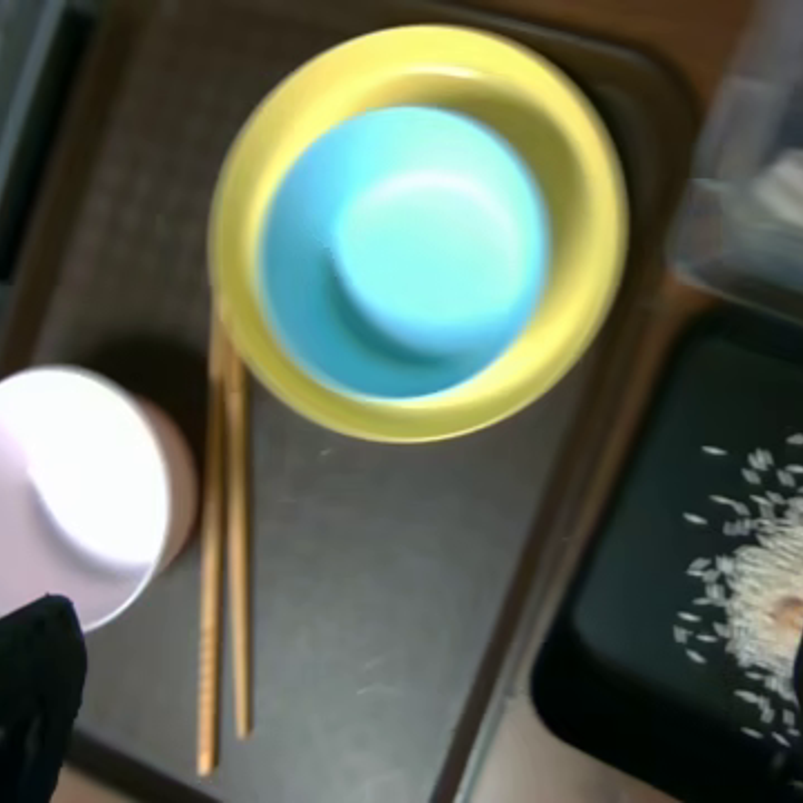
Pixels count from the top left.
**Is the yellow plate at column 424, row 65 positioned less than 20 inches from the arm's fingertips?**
yes

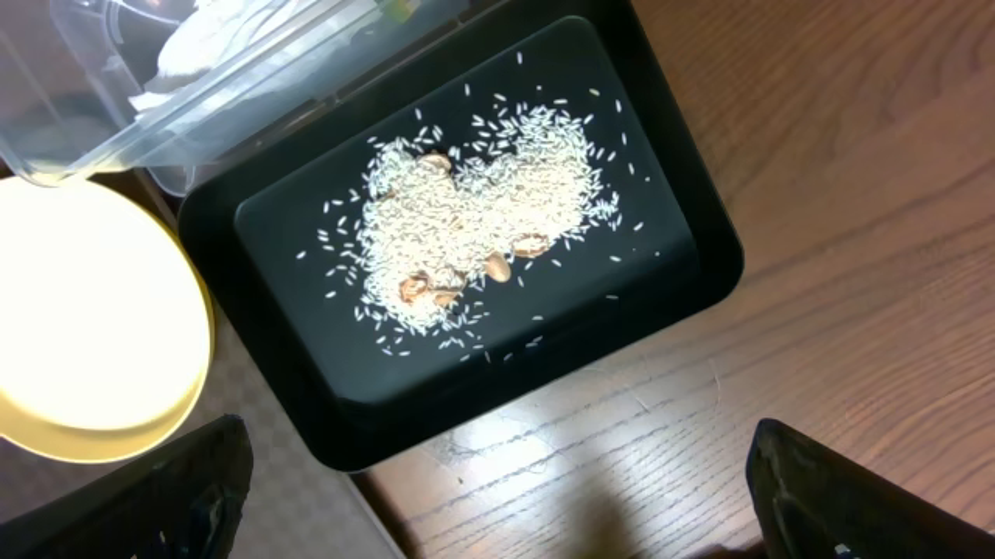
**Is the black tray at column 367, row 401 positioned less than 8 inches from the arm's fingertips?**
no

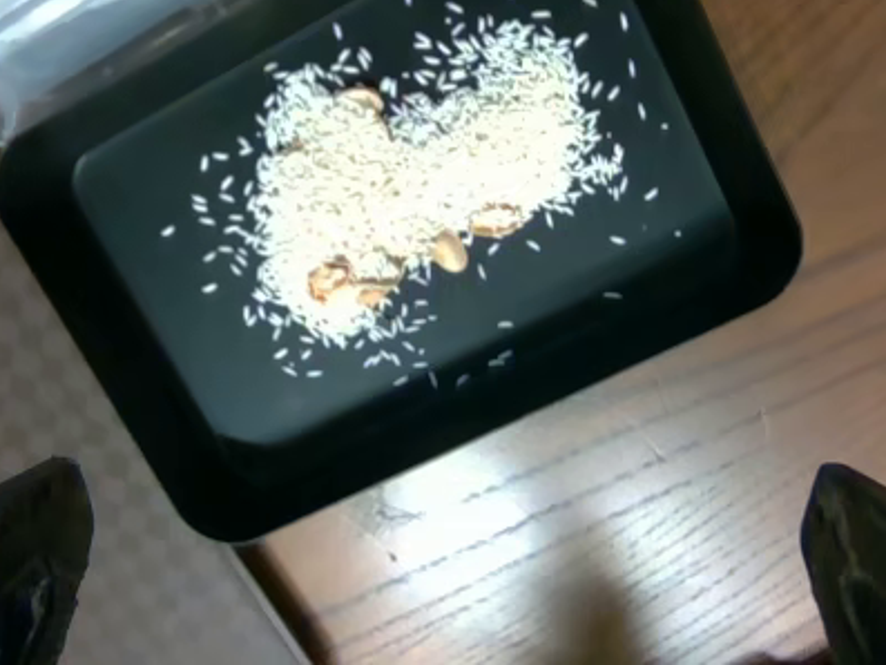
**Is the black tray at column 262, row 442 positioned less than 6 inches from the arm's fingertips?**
no

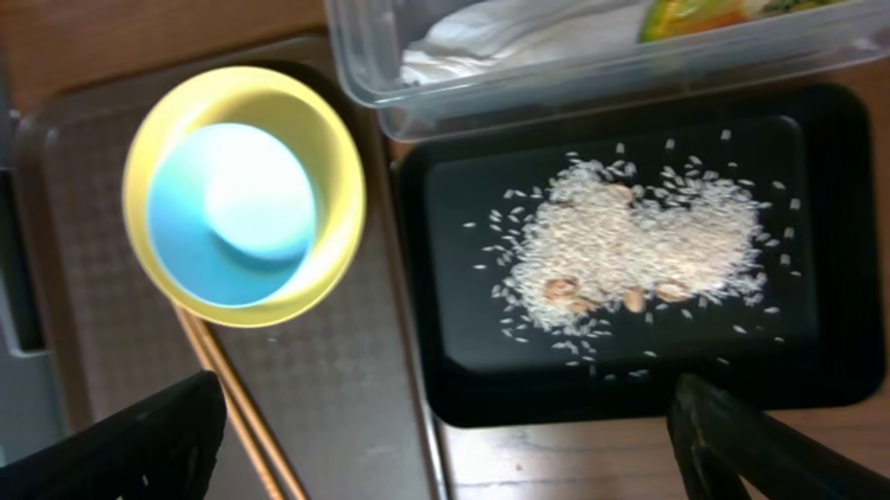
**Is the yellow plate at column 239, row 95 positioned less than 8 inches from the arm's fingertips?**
no

